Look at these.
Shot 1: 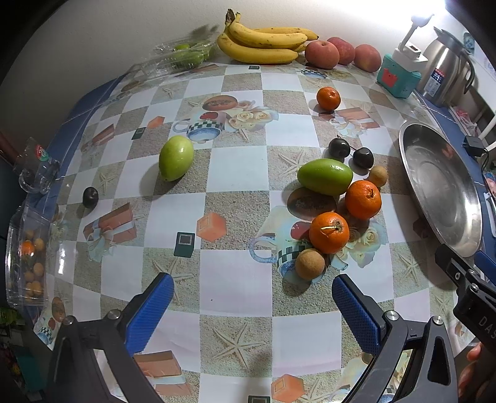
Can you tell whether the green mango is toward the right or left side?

right

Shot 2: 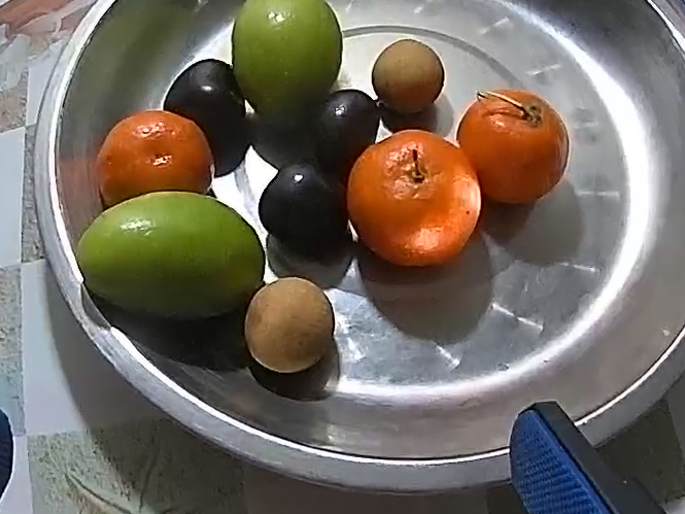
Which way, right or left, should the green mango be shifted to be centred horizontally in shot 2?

right

